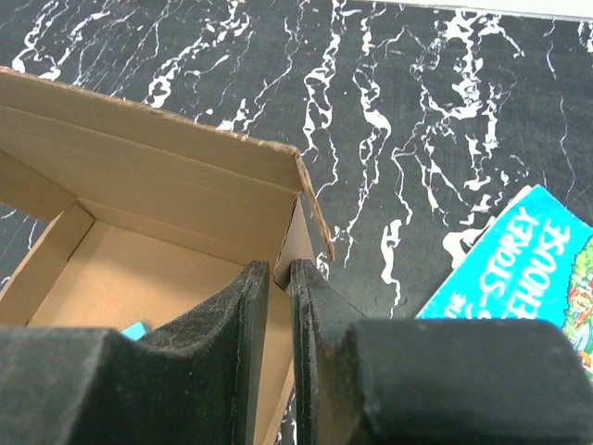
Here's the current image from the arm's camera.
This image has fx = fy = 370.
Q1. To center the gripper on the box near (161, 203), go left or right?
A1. left

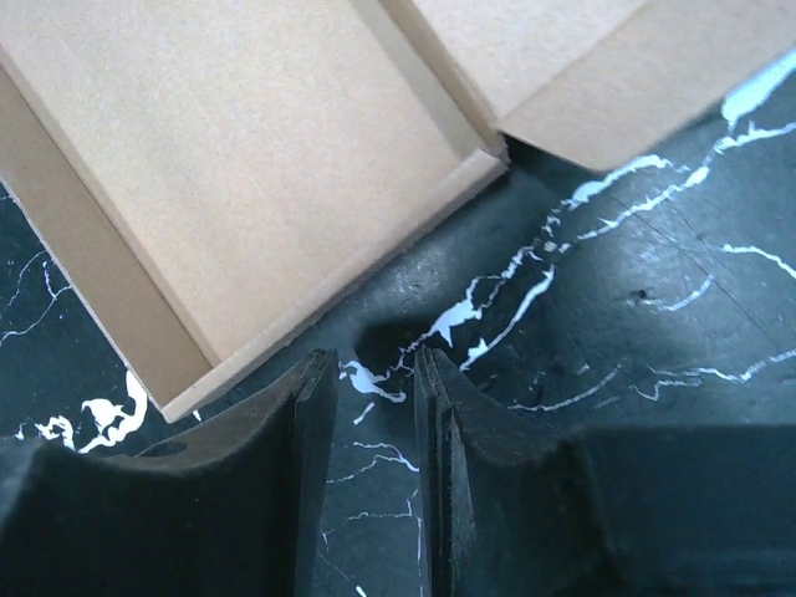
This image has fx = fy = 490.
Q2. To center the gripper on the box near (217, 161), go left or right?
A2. left

